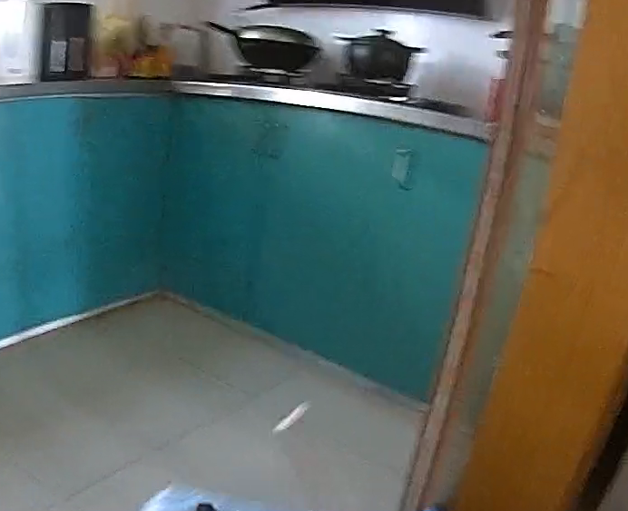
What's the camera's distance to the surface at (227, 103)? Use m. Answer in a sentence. The distance between the lens and the surface at (227, 103) is 1.696 metres.
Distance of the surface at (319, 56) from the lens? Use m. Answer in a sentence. The range from the camera to the surface at (319, 56) is 2.007 metres.
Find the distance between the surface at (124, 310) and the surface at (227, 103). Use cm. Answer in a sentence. The 3D distance between the surface at (124, 310) and the surface at (227, 103) comes to 78.1 centimetres.
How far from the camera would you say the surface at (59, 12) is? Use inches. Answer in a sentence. The depth of the surface at (59, 12) is 65.0 inches.
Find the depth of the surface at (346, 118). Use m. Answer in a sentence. The z-distance from the camera to the surface at (346, 118) is 1.474 metres.
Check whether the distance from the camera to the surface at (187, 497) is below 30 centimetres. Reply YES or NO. NO
